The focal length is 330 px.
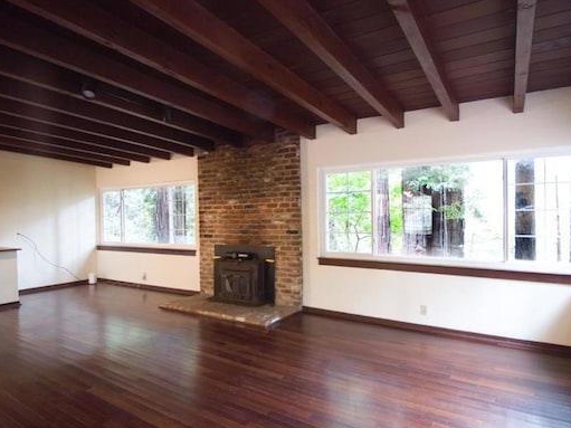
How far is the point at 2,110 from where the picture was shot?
12.1ft

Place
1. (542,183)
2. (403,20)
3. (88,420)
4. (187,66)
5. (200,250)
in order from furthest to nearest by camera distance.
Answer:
(200,250) → (542,183) → (187,66) → (88,420) → (403,20)

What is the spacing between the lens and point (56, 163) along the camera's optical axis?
21.8 ft

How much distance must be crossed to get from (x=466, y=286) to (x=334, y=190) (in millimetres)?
1995

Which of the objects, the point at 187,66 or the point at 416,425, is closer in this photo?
the point at 416,425

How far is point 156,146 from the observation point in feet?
17.2

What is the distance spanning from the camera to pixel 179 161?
6017mm

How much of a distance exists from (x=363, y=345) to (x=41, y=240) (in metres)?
6.19

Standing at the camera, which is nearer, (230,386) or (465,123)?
(230,386)

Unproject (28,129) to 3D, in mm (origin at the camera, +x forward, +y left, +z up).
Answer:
(4516, 3253, 1075)

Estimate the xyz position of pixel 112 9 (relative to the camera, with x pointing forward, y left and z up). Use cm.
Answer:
(220, 107, 128)

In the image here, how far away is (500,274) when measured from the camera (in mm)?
3284

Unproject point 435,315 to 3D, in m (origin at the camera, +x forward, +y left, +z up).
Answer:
(3.64, -1.70, -1.15)

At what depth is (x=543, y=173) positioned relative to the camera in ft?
10.4

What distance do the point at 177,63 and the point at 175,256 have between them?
4.05m

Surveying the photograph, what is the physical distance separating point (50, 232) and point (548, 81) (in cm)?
789

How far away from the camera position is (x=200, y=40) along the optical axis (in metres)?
2.15

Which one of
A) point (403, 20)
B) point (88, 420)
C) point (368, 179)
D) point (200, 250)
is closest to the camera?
point (403, 20)

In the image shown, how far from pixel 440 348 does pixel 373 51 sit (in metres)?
2.81

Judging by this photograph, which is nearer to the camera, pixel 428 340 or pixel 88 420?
pixel 88 420

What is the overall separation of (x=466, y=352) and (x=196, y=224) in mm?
4465

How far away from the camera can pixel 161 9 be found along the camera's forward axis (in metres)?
1.88

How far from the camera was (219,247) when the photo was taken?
529 centimetres
